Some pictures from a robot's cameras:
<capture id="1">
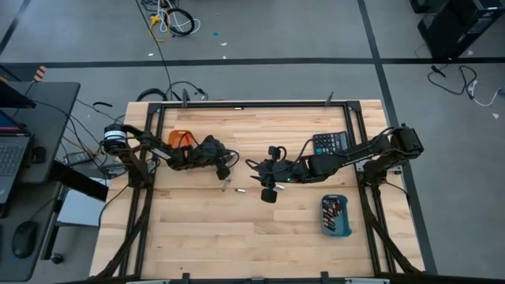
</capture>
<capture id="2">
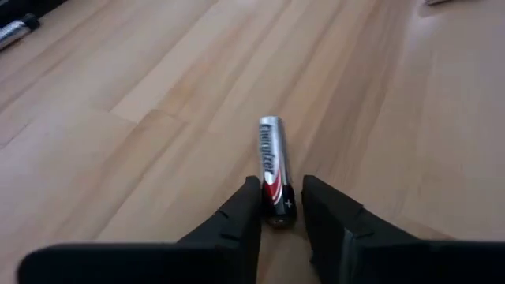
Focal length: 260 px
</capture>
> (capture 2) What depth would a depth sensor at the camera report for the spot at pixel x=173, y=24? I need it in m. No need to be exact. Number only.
0.19
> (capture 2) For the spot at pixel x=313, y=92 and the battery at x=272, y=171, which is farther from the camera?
spot at pixel x=313, y=92
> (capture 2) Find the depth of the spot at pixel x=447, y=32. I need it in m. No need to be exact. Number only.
0.17
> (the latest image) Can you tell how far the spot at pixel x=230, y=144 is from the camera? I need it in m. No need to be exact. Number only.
0.13
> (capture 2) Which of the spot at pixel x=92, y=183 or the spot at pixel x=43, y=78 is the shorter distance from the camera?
spot at pixel x=92, y=183
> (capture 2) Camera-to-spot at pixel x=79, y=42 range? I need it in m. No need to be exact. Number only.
0.19
